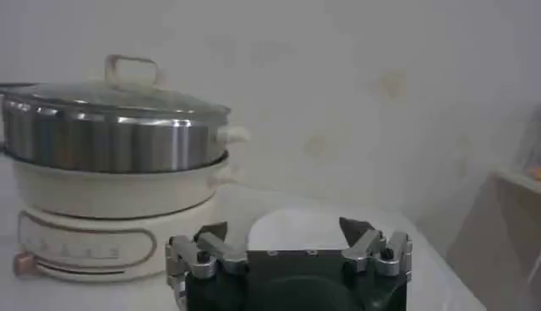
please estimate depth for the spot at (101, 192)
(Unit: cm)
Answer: approx. 30.6 cm
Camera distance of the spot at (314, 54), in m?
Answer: approx. 0.680 m
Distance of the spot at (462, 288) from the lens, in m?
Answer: approx. 0.424 m
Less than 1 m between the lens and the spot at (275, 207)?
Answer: yes
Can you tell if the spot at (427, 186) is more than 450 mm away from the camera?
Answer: yes
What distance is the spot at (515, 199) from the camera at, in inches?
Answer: approx. 27.1 in
